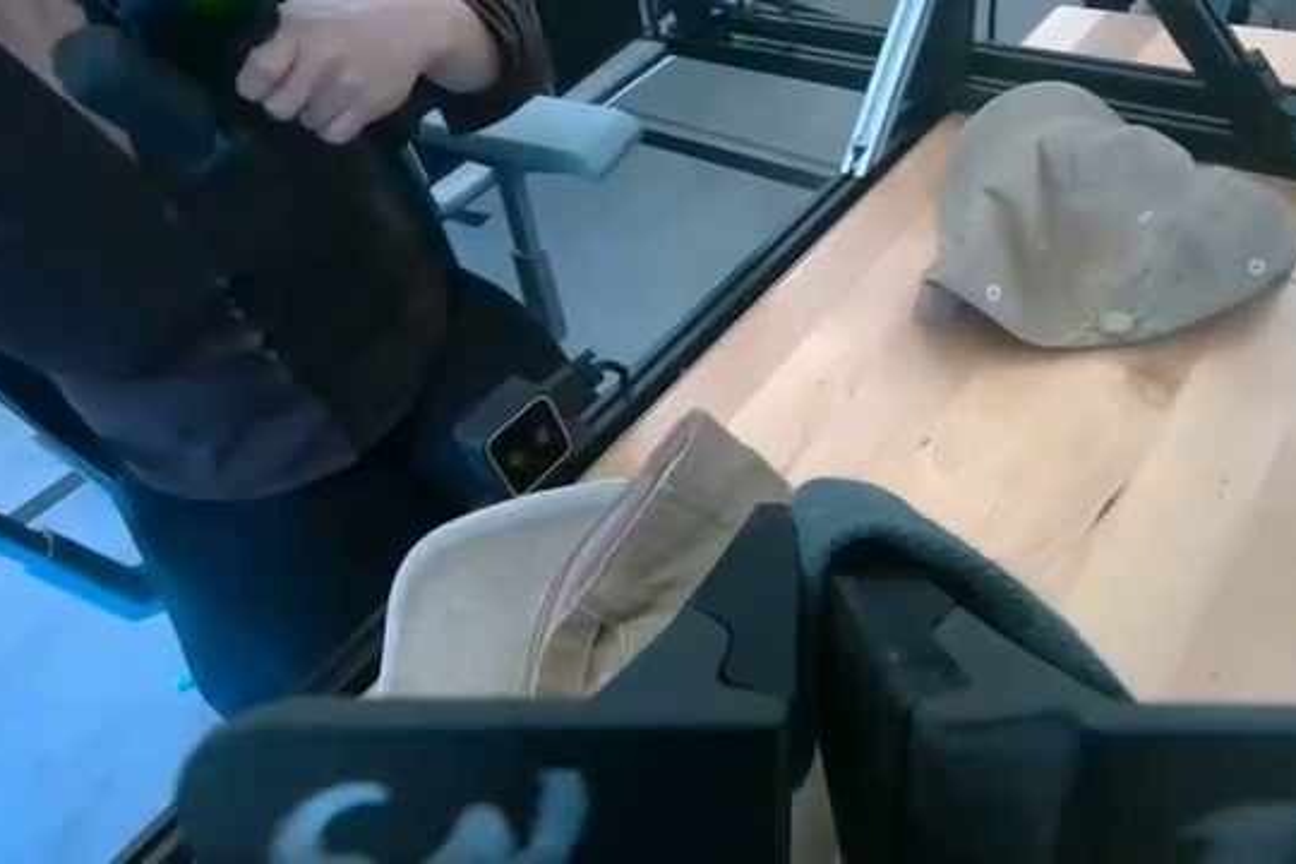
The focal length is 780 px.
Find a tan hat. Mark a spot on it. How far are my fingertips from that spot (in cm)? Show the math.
Where the fingertips would meet: at (787, 563), depth: about 10.9 cm
Tan hat: at (1112, 241), depth: about 43.2 cm
Forward = object depth - fingertip depth = 43.2 - 10.9 = 32.3 cm
Right of the fingertips: about 21.2 cm
Down from the fingertips: about -12.4 cm
Straight-line distance = sqrt(forward^2 + right^2 + down^2) = sqrt(32.3^2 + 21.2^2 + (-12.4)^2) = 40.6 cm
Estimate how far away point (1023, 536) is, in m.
0.354
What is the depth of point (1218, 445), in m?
0.367
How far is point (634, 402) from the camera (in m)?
0.448
